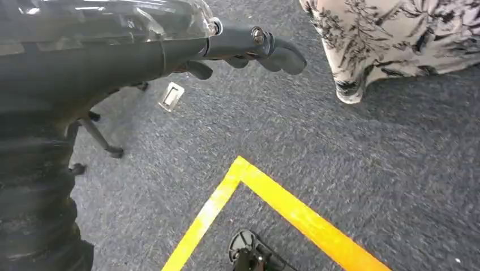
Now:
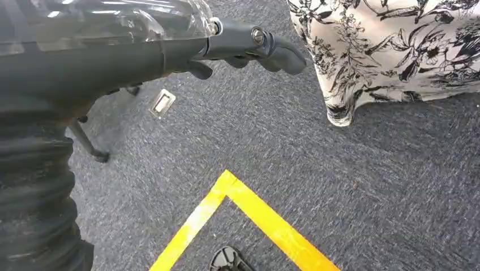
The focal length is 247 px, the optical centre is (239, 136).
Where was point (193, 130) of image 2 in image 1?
[204, 119]
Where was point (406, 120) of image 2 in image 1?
[420, 92]
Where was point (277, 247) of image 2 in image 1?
[294, 228]
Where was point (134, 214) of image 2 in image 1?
[151, 206]
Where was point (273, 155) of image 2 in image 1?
[285, 138]
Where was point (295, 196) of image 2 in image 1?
[309, 177]
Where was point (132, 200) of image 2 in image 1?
[149, 192]
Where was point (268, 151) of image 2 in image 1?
[279, 134]
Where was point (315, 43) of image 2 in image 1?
[322, 15]
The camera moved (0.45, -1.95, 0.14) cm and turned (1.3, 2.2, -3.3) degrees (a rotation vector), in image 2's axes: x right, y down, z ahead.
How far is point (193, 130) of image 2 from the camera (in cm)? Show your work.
In image 1: (204, 119)
Lens distortion: small
Corrected for the turn = (204, 119) rotated by (-1.3, -2.2, 3.3) degrees = (195, 122)
Disparity in y = 122 - 130 = -8 px, too small to triangulate
Depth by eye: about 66.7 cm
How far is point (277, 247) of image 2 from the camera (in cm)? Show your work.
In image 1: (294, 228)
Lens distortion: small
Corrected for the turn = (294, 228) rotated by (-1.3, -2.2, 3.3) degrees = (279, 236)
Disparity in y = 236 - 247 = -11 px
Pixels from centre = 236 - 136 = 100 px
Depth = (focal length * move down - pixels from centre * move ahead) / disparity = (247 * (-1.95) - 100 * 0.14) / (-11) = (-481.65 - 14) / (-11) = -495.65 / (-11) = 45.1 cm
